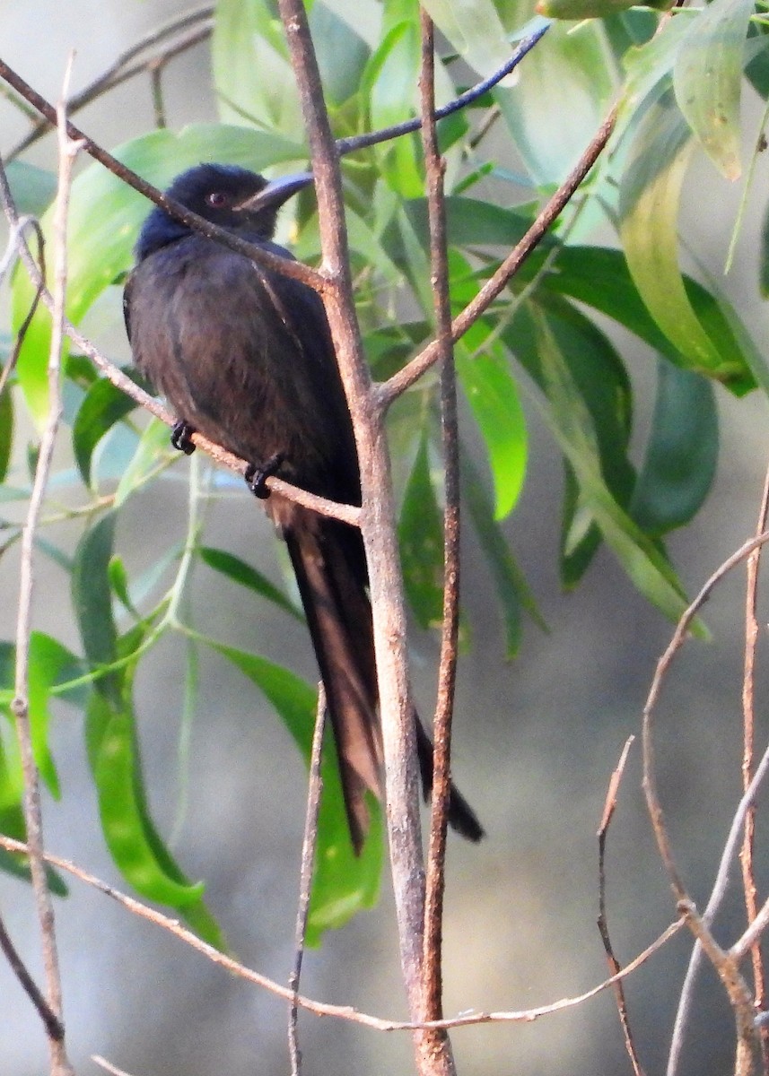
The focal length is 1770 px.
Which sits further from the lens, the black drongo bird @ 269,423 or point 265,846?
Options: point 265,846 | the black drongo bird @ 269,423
point 265,846
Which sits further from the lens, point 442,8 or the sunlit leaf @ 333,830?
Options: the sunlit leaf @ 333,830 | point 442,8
the sunlit leaf @ 333,830
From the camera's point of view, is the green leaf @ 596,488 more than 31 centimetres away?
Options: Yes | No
Yes
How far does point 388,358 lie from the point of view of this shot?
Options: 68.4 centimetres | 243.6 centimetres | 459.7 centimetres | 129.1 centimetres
68.4 centimetres
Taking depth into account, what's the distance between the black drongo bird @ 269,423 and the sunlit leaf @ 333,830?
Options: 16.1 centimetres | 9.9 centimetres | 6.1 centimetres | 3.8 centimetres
16.1 centimetres
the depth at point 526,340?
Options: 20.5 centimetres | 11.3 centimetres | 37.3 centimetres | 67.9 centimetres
67.9 centimetres
